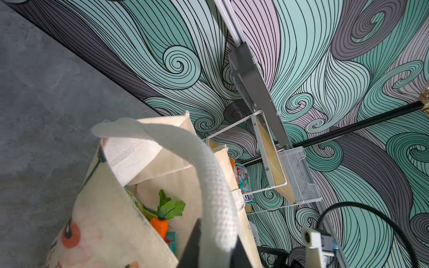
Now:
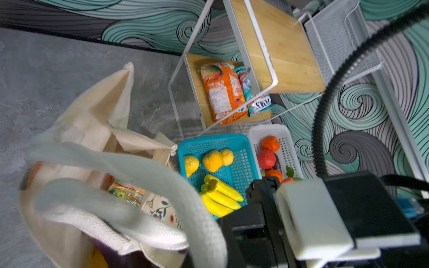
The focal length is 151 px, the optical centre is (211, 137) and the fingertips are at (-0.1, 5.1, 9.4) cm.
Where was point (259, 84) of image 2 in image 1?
[274, 181]
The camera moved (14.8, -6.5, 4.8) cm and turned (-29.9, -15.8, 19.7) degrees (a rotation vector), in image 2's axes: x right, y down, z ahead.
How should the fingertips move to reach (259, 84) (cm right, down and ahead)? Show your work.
Match in image 1: (274, 181)
Lens distortion: small
With the camera's turn undone = (274, 181) rotated by (29.9, 15.8, -19.7) degrees = (333, 64)
Disparity in x = 333 - 259 = 74 px
Pixels from centre = 333 - 211 = 122 px
Depth = (focal length · move right - pixels from centre · move ahead) / disparity = (151 · 14.8 - 122 · 4.8) / 74 = (2234.8 - 585.6) / 74 = 1649.2 / 74 = 22.3 cm
Right of the camera ≈ 7.2 cm
Down from the camera ≈ -7.3 cm
Offset = (right, down, depth) - fingertips = (7.2, -7.3, 22.3) - (-0.1, 5.1, 9.4) = (7.3, -12.4, 12.9) cm
Between the fingers? no
